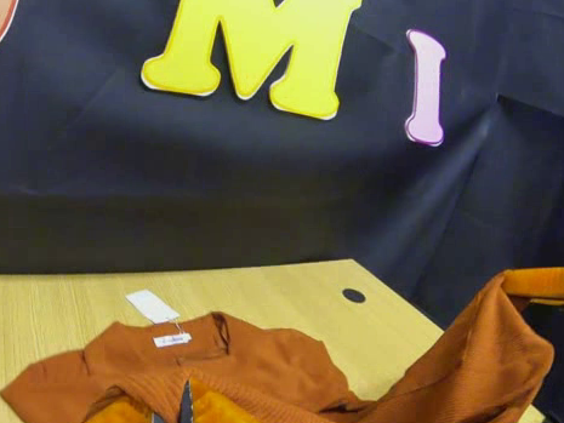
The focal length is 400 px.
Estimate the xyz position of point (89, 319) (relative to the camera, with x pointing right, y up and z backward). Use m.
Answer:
(-0.265, -0.175, -0.476)

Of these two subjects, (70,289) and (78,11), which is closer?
(78,11)

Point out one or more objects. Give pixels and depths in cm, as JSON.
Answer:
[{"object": "garment", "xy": [256, 375], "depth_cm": 45.4}]

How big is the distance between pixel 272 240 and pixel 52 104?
1.669 ft

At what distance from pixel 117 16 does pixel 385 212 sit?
77.4 cm

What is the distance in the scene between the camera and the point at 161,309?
56.1 centimetres

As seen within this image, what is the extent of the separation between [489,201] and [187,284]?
94.7 cm

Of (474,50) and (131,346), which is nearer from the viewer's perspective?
(131,346)

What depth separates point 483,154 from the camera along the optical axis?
42.61 inches

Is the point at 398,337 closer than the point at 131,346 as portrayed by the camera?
No

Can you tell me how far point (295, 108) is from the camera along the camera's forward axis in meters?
0.647

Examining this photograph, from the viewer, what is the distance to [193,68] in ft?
1.705

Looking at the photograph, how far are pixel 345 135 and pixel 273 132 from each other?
16.7cm

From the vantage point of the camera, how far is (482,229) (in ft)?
3.633

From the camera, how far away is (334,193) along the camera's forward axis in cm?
81.7

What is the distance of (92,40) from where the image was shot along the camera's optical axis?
0.421 meters

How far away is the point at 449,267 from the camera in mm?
1180

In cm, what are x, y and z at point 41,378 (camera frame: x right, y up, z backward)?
(-25.1, -21.2, -32.6)
